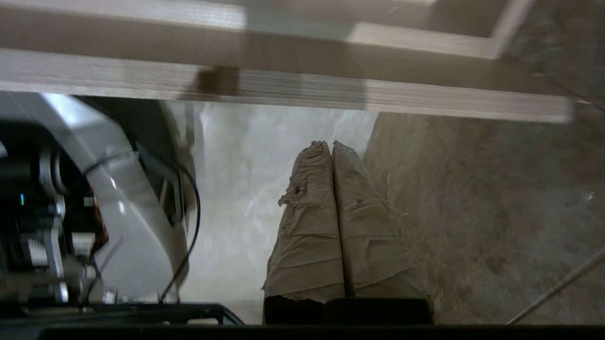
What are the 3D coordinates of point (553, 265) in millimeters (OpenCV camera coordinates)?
(290, 110, 346)

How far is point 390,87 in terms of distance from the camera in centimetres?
23.4

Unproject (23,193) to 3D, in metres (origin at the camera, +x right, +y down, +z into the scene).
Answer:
(-0.487, 0.041, 0.527)

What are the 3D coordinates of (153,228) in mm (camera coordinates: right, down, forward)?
(-289, 113, 587)

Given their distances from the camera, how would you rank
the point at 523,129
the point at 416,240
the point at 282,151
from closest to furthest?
the point at 523,129, the point at 416,240, the point at 282,151

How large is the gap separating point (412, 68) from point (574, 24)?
0.734 ft

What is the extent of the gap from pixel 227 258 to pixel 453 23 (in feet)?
3.122

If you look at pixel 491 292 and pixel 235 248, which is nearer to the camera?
pixel 491 292

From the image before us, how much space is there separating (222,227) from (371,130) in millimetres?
549

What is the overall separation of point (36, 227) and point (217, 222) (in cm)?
45.6

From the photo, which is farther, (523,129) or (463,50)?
(523,129)

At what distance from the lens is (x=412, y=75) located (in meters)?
0.247

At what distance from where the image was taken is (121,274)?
631 mm

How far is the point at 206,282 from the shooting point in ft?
3.542

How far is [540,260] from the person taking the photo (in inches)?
14.30

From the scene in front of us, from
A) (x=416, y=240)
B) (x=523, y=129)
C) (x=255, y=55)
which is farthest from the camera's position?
(x=416, y=240)

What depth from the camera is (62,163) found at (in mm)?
521

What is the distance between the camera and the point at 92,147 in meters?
0.458

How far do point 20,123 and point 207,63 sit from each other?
1.225ft

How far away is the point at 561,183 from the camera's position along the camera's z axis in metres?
0.340

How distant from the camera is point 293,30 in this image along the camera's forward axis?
0.277 meters

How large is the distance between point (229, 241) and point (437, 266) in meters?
0.668

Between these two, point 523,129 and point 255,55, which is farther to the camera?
point 523,129
